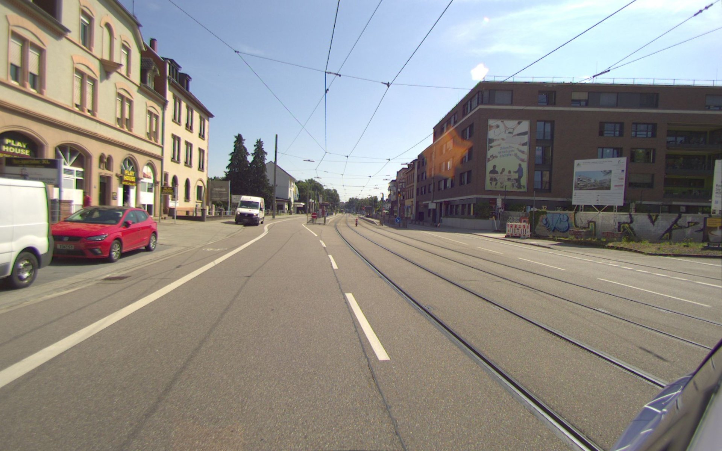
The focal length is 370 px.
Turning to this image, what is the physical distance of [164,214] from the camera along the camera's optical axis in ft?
102

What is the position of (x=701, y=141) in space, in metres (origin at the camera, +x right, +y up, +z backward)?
(40.26, 8.95, -43.53)

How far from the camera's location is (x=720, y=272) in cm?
1236

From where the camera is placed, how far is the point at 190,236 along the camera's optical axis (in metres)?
17.8

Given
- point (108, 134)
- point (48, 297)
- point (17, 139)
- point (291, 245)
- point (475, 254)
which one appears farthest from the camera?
point (108, 134)

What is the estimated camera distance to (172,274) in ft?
27.8

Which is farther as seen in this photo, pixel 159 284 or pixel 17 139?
pixel 17 139

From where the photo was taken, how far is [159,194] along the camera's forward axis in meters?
30.1

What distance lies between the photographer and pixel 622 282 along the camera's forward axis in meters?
9.08

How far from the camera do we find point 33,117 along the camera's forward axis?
55.1ft

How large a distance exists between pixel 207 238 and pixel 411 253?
9.83 m

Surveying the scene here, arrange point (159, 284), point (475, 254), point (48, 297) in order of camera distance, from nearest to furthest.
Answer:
point (48, 297)
point (159, 284)
point (475, 254)

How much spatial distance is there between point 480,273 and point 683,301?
386cm

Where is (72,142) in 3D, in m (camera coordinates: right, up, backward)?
(-14.85, 3.98, -19.51)

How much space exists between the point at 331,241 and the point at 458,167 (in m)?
39.7

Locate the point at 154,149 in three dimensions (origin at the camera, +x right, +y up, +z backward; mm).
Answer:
(-15619, 5332, -28903)

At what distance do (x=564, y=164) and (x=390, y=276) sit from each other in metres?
43.9

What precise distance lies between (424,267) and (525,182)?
131 feet

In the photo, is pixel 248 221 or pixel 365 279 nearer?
pixel 365 279

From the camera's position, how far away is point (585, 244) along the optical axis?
21923mm

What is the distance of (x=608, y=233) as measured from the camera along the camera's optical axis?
24101mm

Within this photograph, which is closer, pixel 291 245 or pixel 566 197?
pixel 291 245

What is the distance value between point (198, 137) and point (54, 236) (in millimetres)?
34345
